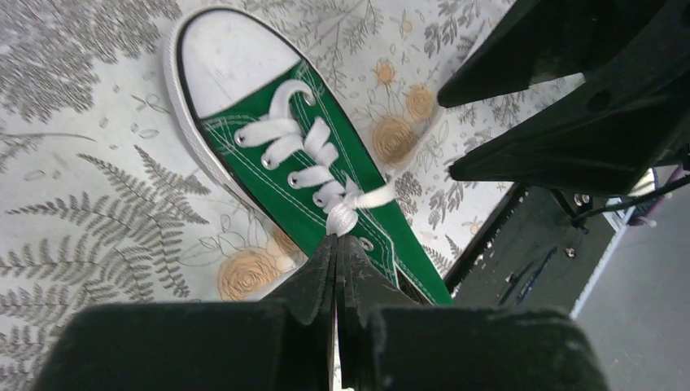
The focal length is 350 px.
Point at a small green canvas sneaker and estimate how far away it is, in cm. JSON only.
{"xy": [272, 136], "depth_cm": 18.4}
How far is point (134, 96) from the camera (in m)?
0.21
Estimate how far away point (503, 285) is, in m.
0.31
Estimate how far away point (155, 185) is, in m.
0.21
